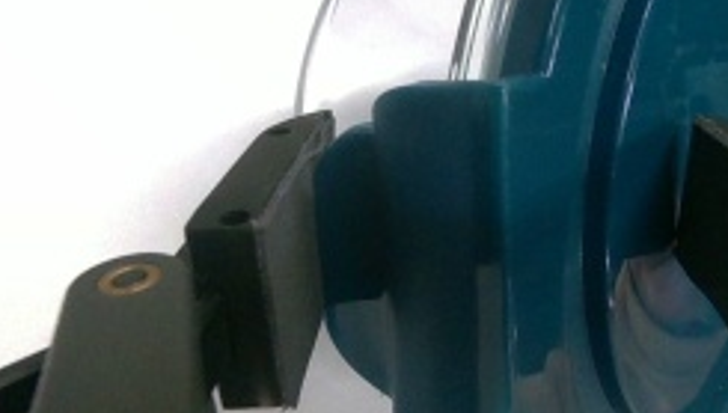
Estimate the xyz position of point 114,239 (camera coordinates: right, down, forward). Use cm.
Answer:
(-5.2, 0.7, 14.7)

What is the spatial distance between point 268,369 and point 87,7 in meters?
0.12

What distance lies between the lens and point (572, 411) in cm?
9.7

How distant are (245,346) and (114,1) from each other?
0.380 ft

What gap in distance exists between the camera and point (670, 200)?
0.11 m

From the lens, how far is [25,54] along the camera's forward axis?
15.0cm

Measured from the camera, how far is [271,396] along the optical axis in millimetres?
83

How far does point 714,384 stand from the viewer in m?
0.15

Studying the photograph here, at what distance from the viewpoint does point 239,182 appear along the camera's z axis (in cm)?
8.8

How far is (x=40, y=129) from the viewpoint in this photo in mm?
147

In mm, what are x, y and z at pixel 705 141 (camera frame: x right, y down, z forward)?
(53, -10, 94)

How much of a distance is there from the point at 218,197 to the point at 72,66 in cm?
8.9

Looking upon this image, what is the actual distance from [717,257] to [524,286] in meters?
0.03

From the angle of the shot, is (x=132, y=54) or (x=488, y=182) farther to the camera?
(x=132, y=54)

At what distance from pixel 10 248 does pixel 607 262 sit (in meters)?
0.11

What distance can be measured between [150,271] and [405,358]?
3.6 centimetres

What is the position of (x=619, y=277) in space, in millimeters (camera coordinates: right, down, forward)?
(40, 11, 98)

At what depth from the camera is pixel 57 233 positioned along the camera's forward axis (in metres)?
0.14

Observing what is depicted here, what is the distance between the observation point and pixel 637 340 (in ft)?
0.36

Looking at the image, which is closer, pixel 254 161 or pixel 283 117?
pixel 254 161

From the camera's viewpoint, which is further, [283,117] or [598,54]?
[283,117]
